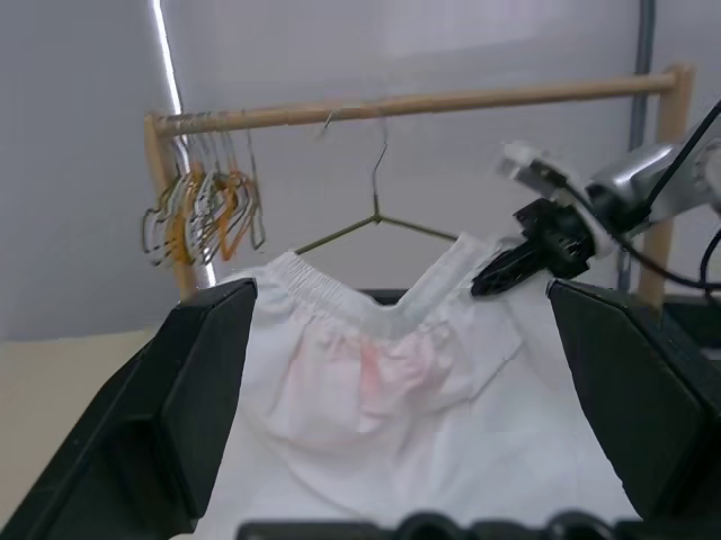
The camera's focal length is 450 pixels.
**Question:** In this picture, how far from the camera is the surface at (423,444)?
**Answer:** roughly 14.1 inches

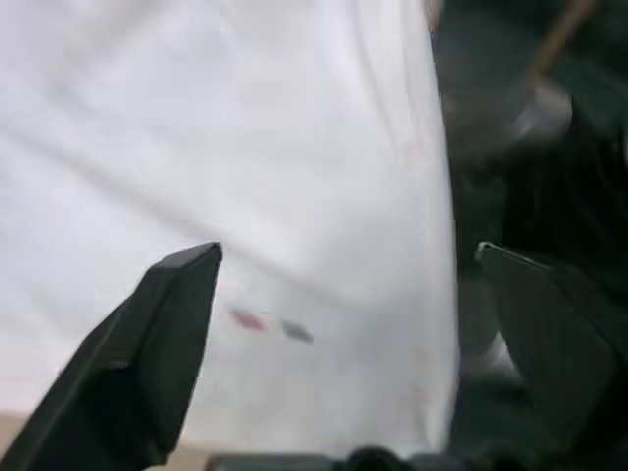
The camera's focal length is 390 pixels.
**Question:** In this picture, how far from the camera is the surface at (371,149)?
**Answer:** roughly 9.5 inches

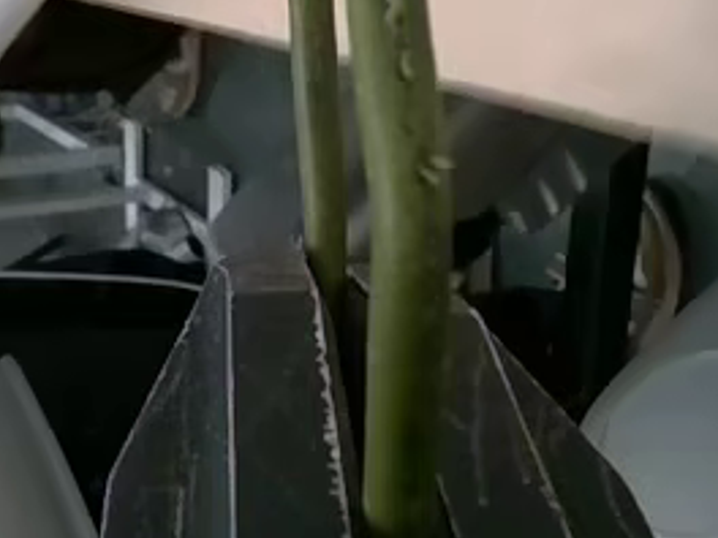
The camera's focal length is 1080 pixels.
**Question:** In this picture, how far from the camera is the surface at (662,72)?
**Answer:** roughly 6.1 inches

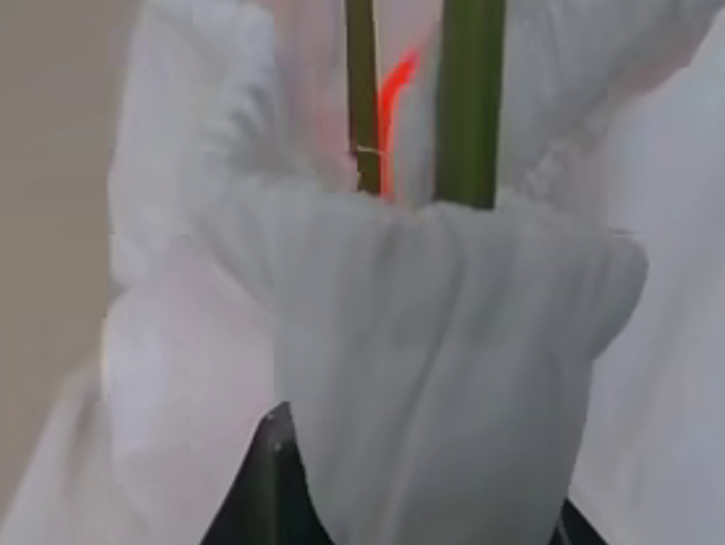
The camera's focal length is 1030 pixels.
**Question:** In this picture, how far from the camera is the surface at (567,108)?
**Answer:** roughly 3.2 inches

